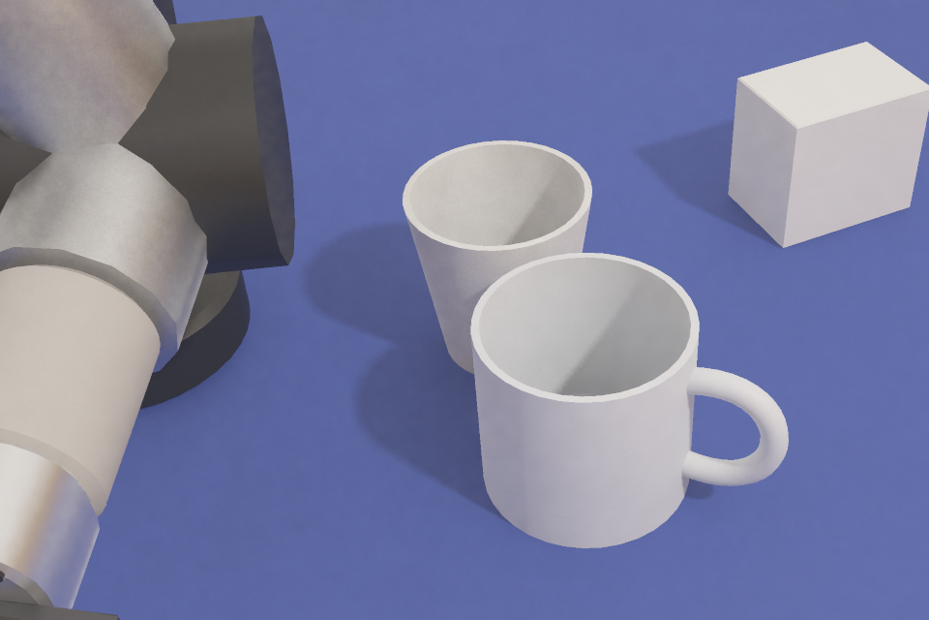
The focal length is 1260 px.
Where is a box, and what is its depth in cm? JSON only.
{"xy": [826, 142], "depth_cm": 57.7}
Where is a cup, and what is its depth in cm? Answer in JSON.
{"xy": [491, 213], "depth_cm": 56.7}
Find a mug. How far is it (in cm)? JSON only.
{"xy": [609, 440], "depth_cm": 44.1}
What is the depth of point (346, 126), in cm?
72.2
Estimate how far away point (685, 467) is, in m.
0.478
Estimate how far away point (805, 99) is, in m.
0.581
